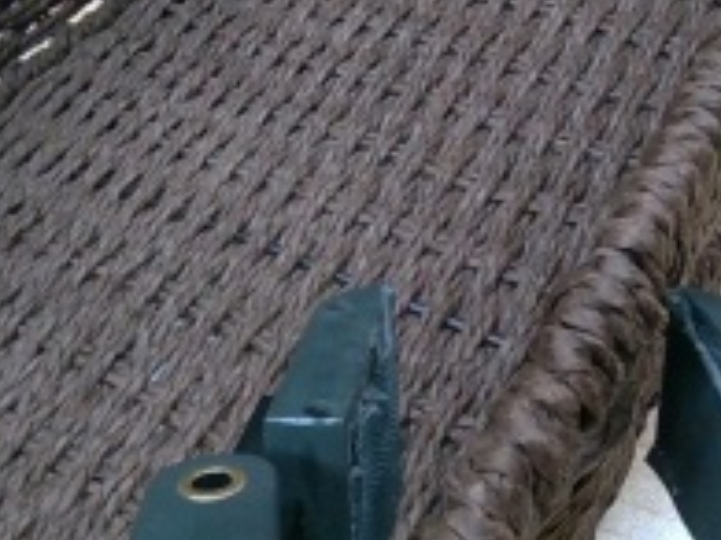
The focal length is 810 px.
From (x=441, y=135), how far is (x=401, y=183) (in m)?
0.022

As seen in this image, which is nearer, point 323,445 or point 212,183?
point 323,445

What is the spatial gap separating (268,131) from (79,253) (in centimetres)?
6.7

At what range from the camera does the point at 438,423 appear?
18.8 cm

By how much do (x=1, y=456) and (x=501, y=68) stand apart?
0.180 metres

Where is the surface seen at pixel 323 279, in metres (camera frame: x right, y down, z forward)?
(-0.009, 0.003, 0.221)

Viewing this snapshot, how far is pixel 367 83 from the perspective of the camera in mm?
266

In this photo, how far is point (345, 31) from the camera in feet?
0.934

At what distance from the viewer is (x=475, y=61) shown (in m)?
0.264

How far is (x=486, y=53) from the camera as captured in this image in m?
0.265

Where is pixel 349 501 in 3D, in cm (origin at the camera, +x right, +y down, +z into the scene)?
(-0.1, 2.1, 7.3)

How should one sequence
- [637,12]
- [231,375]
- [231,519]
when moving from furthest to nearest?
[637,12]
[231,375]
[231,519]

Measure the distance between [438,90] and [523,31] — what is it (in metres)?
0.038

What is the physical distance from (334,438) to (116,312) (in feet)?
0.554

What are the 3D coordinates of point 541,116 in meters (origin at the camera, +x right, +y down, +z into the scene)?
(0.056, -0.047, 0.242)

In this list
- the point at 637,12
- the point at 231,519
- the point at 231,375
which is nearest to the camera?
the point at 231,519

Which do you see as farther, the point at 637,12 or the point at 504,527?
the point at 637,12

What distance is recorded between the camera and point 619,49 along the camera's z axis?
25.1 cm

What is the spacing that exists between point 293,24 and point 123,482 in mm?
171

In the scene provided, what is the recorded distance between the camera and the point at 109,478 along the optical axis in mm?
198

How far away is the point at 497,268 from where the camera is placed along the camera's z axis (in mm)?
211

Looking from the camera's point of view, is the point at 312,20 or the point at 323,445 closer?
the point at 323,445

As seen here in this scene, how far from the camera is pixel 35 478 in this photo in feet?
0.664
